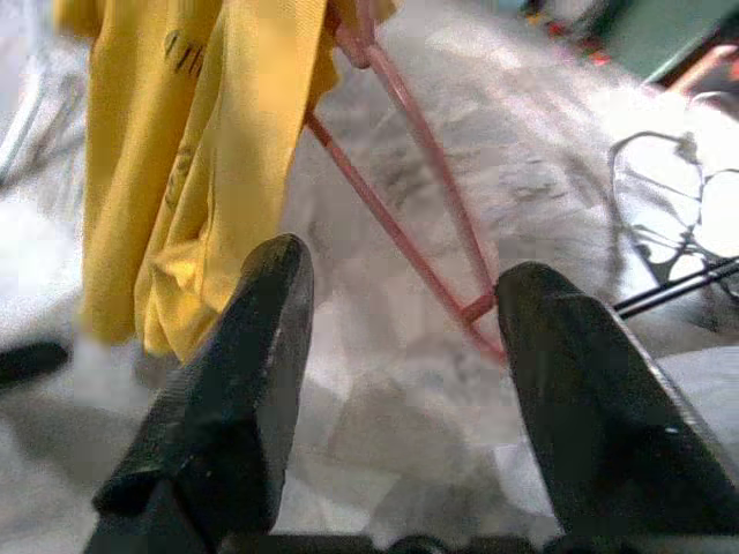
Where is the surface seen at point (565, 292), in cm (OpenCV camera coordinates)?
(3.5, 0.4, 8.4)

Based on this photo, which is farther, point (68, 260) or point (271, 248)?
point (68, 260)

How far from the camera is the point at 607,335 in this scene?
2.71 inches

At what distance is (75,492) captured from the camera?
0.681 m

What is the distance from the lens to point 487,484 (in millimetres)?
921

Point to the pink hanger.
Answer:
(404,173)

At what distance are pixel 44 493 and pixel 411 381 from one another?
2.072ft

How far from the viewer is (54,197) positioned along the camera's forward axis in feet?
2.910

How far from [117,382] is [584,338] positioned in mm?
847

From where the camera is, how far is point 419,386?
967 mm

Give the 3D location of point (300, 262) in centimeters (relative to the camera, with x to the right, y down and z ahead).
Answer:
(-1.3, -0.2, 8.9)

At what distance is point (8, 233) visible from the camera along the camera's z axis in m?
0.820

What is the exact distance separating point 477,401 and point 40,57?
1091mm

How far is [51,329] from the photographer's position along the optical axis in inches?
30.28

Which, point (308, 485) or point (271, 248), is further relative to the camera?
point (308, 485)

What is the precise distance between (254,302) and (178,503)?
0.029 m

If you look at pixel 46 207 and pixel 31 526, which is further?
pixel 46 207

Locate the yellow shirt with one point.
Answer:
[186,151]

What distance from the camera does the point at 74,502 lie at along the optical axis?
671 millimetres
